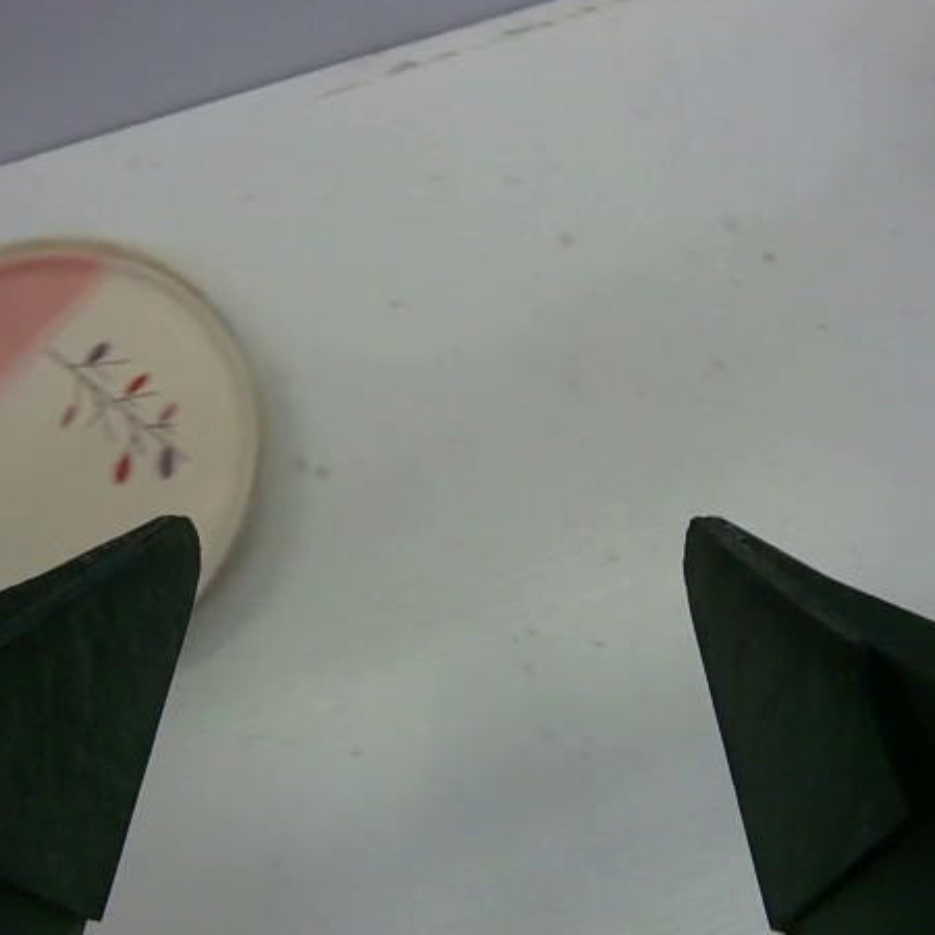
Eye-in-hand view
Question: How far across, left or right, is the plate near (55, 395) from the jaws?
(A) right by 19 centimetres (B) left by 19 centimetres
Answer: (B)

